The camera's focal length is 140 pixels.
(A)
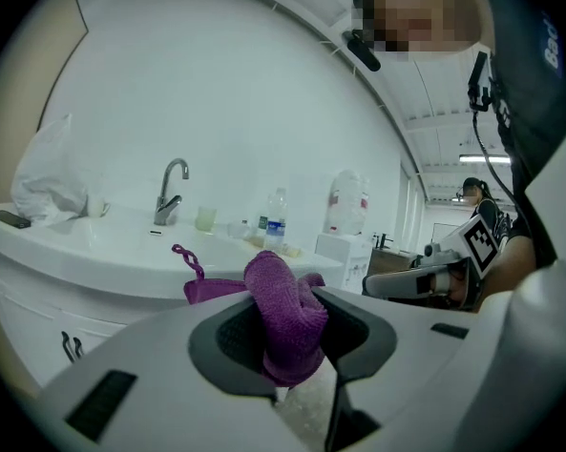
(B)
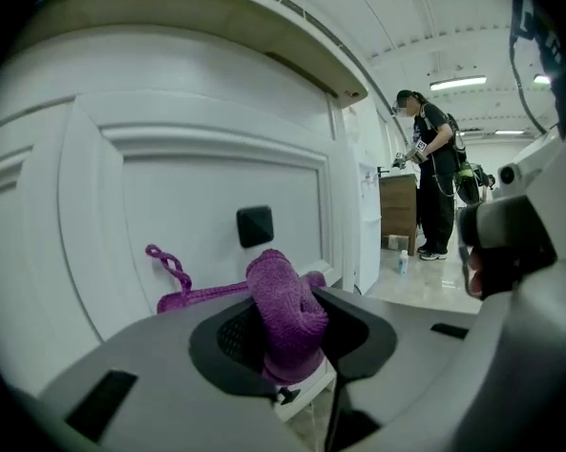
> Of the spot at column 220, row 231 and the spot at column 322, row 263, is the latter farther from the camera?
Yes.
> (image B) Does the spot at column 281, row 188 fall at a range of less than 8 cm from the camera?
No.
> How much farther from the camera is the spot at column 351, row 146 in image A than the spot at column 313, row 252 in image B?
94.2 cm.
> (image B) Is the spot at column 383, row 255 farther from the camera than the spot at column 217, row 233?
Yes.
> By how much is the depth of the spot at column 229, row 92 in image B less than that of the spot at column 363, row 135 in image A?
111.4 cm.
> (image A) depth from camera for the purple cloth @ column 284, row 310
7.2 cm.
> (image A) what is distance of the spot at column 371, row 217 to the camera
144.8 cm.
